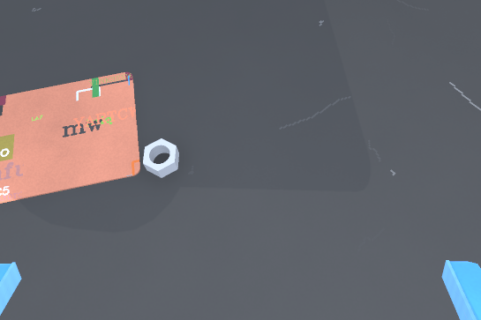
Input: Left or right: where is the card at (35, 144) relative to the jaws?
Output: Left.
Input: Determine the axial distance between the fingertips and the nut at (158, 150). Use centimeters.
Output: 8.0 centimeters.
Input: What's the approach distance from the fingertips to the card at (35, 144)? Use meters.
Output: 0.087 meters.
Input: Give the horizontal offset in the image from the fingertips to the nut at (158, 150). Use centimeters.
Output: Left by 3.5 centimeters.
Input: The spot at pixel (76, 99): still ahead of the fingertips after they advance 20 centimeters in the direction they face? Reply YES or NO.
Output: NO.
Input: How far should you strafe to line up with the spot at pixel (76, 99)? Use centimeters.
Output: Left by 7.6 centimeters.
